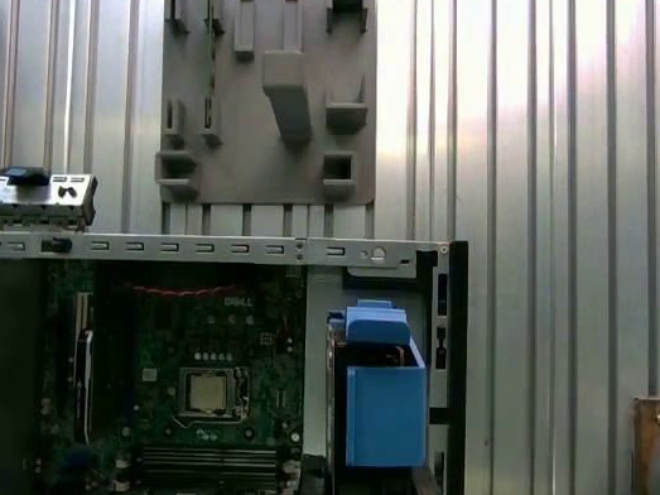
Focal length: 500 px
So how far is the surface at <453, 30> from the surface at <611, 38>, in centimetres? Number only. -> 15.9
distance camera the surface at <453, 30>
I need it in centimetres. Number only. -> 50.5
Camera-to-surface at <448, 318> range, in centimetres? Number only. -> 31.1
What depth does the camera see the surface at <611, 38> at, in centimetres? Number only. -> 50.4
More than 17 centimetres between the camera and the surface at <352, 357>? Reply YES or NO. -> NO.
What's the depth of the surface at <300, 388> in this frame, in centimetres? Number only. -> 45.7
